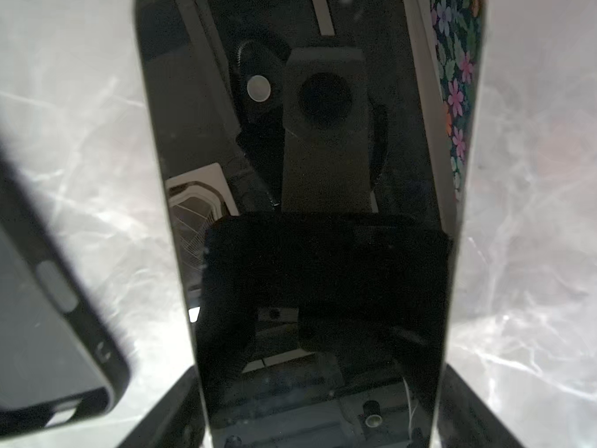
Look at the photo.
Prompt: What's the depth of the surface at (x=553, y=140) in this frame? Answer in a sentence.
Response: The surface at (x=553, y=140) sits about 8.5cm away.

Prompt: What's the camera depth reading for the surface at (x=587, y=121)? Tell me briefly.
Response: 8.2cm.

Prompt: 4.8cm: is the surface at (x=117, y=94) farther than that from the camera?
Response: yep

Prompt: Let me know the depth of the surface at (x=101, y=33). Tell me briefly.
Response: Maybe 8.7cm.

